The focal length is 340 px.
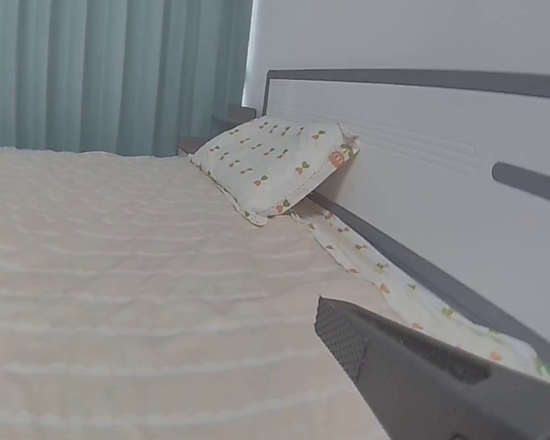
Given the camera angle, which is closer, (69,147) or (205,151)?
(205,151)

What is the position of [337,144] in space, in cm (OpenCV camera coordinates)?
(19.0, -21.5, 103.3)

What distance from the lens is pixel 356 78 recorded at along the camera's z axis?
103.6 centimetres

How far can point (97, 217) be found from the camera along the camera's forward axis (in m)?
0.76

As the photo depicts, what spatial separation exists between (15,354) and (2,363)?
2.3cm

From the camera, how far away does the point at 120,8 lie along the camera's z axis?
1363 mm

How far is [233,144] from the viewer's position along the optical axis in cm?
133.9

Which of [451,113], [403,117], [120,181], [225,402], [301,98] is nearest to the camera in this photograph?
[225,402]

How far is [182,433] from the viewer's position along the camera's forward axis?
348mm

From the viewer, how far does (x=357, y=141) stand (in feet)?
3.38

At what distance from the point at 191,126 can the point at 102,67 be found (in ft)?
2.03

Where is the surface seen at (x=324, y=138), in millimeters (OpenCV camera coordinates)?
(155, -238, 1047)

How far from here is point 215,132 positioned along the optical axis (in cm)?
194.9

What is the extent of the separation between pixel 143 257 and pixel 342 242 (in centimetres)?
52.0

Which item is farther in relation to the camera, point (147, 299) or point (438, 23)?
point (438, 23)

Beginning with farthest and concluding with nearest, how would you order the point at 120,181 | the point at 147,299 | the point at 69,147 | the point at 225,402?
1. the point at 69,147
2. the point at 120,181
3. the point at 147,299
4. the point at 225,402

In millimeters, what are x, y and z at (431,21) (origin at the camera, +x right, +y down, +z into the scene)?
(430, -463, 786)

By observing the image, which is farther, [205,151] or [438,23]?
[205,151]

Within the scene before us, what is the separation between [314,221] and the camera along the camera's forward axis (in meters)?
1.03

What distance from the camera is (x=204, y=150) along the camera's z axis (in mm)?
1384

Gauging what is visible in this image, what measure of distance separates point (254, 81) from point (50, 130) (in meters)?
1.13

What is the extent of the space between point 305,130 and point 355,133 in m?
0.17

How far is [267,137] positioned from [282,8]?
65.3 centimetres
